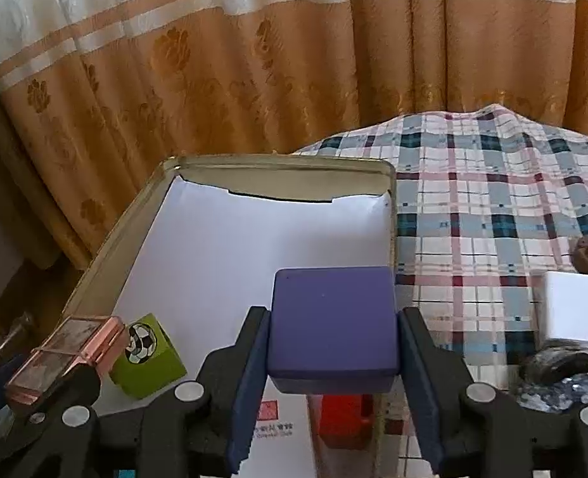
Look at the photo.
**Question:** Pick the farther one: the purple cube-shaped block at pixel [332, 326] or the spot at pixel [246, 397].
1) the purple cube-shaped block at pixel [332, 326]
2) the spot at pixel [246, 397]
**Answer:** 1)

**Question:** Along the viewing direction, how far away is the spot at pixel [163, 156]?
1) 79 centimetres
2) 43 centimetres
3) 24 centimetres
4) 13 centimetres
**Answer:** 1)

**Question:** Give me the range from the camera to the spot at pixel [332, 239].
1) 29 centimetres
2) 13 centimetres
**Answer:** 1)

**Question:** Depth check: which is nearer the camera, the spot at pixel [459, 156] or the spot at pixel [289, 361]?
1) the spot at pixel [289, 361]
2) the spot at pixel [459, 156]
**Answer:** 1)

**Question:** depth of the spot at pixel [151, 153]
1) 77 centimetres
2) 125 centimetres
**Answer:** 1)

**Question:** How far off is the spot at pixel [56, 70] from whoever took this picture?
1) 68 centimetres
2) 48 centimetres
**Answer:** 1)

